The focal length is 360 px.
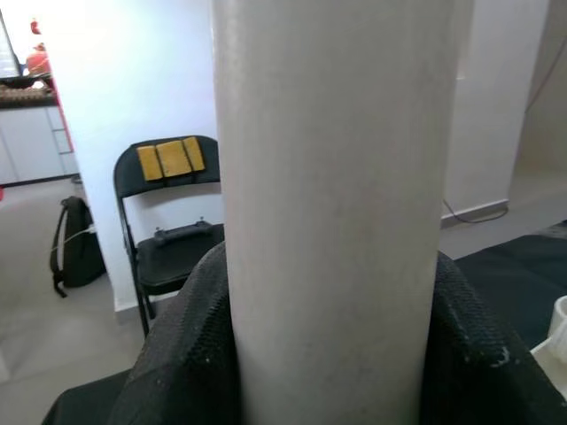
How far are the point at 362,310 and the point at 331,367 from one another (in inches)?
0.43

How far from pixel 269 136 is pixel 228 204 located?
14mm

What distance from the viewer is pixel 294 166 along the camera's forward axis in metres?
0.05

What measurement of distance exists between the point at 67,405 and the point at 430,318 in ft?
1.15

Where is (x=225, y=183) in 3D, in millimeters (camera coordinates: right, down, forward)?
(-10, -4, 61)

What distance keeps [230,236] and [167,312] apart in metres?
0.02

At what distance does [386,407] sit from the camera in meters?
0.06

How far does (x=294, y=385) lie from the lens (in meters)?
0.06

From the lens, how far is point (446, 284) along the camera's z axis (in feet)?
0.22

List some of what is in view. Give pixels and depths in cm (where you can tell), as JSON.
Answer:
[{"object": "leg", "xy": [328, 203], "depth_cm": 5.3}, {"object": "backpack", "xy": [75, 244]}]

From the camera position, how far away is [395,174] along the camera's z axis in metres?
0.05

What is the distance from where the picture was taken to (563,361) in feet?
0.82

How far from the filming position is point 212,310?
61mm

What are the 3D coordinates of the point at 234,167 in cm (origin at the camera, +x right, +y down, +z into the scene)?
(-0.8, -0.7, 5.8)

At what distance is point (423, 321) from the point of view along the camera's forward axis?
0.197ft
